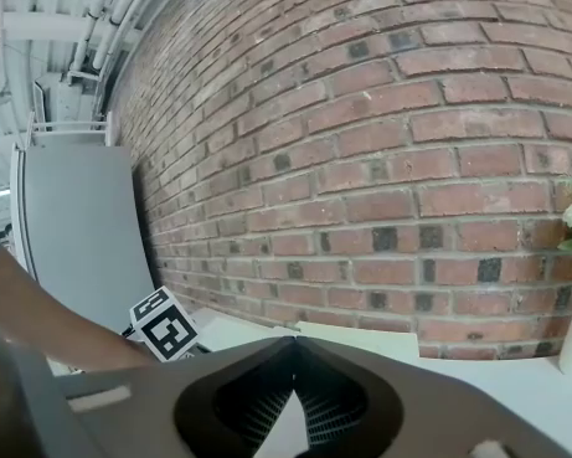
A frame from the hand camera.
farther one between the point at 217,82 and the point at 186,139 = point at 186,139
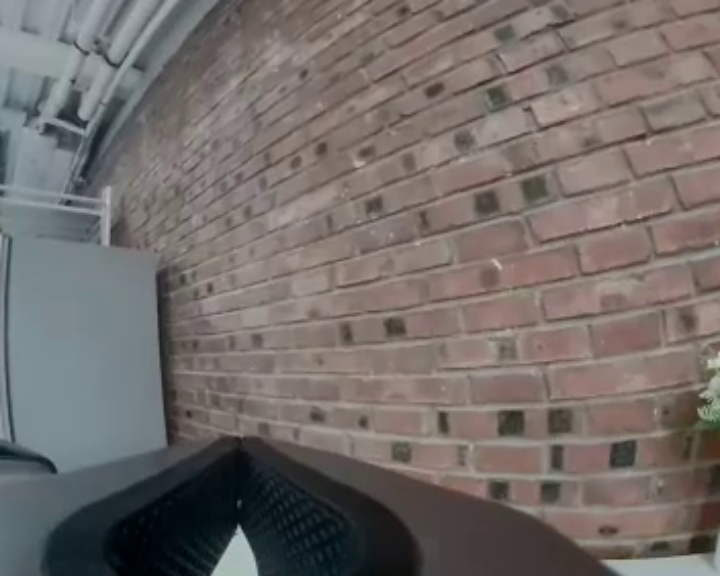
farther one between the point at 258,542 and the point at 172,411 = point at 172,411
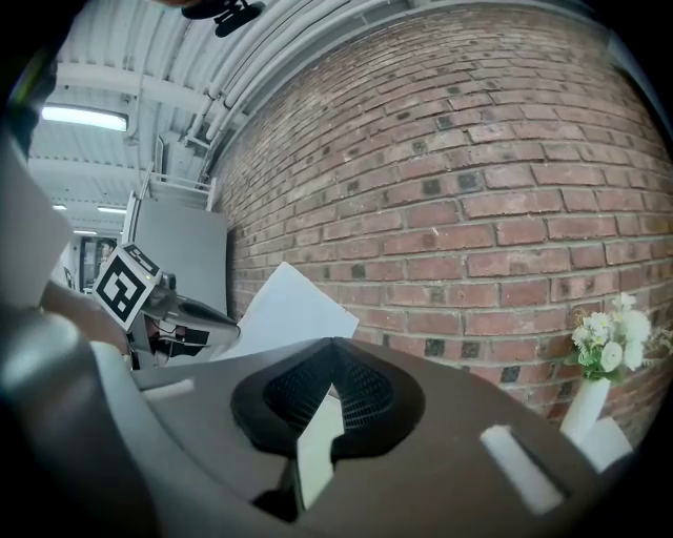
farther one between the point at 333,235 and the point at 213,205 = point at 213,205
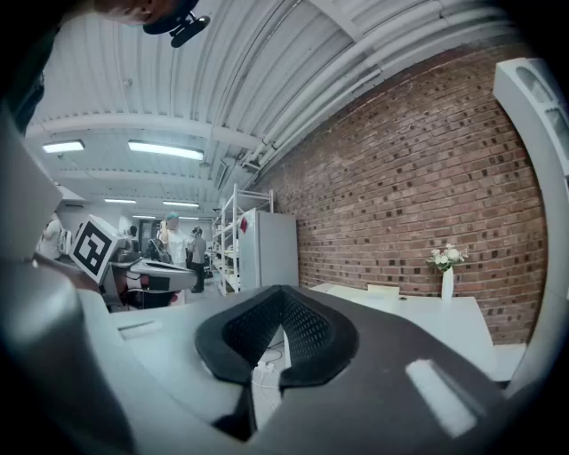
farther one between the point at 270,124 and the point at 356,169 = point at 270,124
